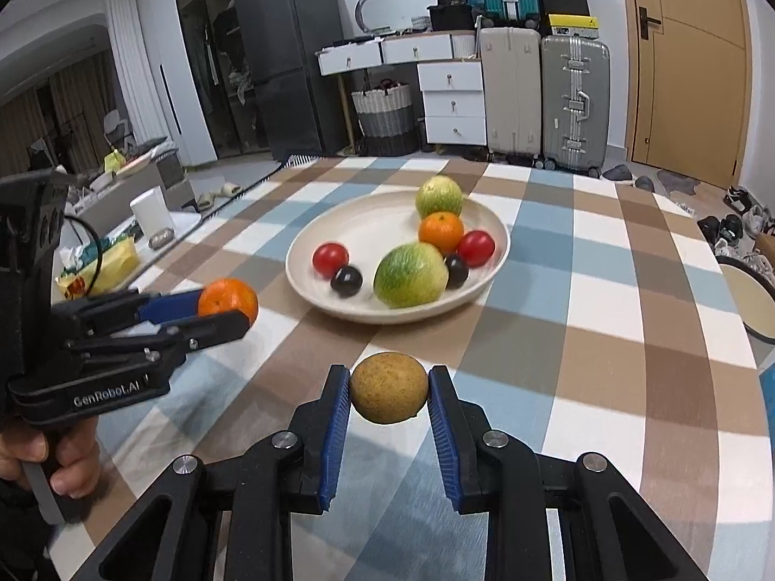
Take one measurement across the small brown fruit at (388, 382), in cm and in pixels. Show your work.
Real span ≈ 2.6 cm
Edges: (386, 352), (392, 423)
Span in pixels = √((392 − 386)² + (423 − 352)²) = 71 px
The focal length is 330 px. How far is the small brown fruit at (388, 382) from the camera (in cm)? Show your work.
Depth = focal length × real span / span in pixels = 330 × 2.6 / 71 = 12.1 cm
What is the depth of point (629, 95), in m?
1.339
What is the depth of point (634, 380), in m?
0.172
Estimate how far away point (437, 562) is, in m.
0.121
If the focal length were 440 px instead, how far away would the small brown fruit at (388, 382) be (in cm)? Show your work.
Depth = focal length × real span / span in pixels = 440 × 2.6 / 71 = 16.1 cm
